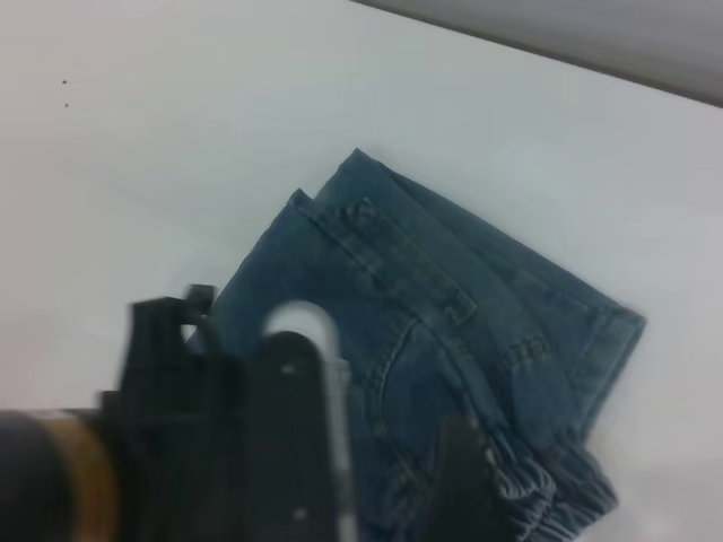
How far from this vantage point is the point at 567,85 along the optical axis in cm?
48.0

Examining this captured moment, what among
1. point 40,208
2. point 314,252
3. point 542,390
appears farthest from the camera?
point 40,208

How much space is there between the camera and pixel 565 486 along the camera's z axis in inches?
15.54

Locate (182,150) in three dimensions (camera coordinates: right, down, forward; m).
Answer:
(-0.140, -0.102, 0.557)

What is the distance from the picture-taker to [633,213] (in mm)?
437

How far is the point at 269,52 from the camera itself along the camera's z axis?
1.849 ft

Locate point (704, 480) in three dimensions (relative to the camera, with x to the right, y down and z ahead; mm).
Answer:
(190, 111, 378)

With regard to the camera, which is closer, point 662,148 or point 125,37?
point 662,148

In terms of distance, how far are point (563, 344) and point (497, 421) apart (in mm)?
63

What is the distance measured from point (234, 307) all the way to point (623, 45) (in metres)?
0.337

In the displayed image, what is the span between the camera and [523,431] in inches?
16.07

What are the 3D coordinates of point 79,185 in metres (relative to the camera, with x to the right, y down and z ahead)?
(-0.229, -0.076, 0.576)

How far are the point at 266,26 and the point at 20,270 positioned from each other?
28.4cm

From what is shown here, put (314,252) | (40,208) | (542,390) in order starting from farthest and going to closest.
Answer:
(40,208) → (314,252) → (542,390)

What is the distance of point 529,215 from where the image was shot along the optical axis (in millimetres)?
456

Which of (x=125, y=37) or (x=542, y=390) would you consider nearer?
(x=542, y=390)

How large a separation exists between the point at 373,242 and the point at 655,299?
7.18 inches

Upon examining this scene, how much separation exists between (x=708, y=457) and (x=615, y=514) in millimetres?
60

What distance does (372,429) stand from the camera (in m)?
0.428

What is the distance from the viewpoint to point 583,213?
1.465 feet

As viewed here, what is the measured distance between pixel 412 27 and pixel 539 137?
5.49 inches

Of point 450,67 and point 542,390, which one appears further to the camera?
point 450,67

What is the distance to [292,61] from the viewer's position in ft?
1.818
